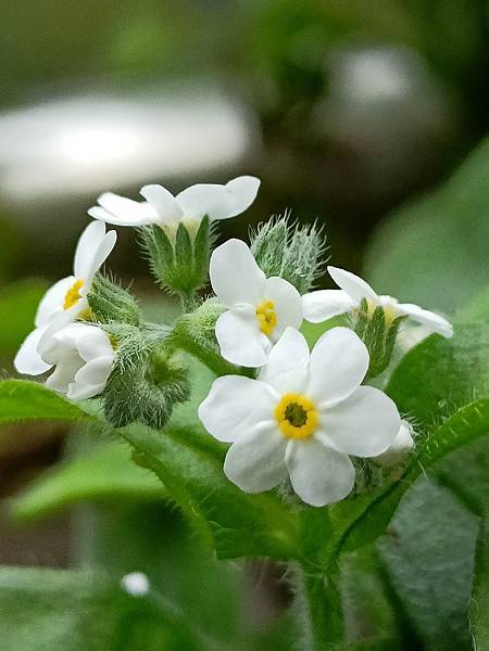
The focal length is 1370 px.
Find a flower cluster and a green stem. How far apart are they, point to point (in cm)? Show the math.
Flower cluster: pixel (234, 339), depth ≈ 5.3 cm
Green stem: pixel (320, 610), depth ≈ 6.2 cm
Offset in the image plane ≈ 1.3 cm
Depth offset = 6.2 - 5.3 = 0.9 cm
Total distance = sqrt(offset in the image plane^2 + depth offset^2) = sqrt(1.3^2 + 0.9^2) = 1.6 cm
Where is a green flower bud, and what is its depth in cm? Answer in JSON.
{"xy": [143, 380], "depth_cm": 5.6}
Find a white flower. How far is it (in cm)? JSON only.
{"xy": [301, 417], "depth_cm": 5.2}
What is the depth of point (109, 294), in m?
0.06
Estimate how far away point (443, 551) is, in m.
0.07
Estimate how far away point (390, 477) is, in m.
0.06
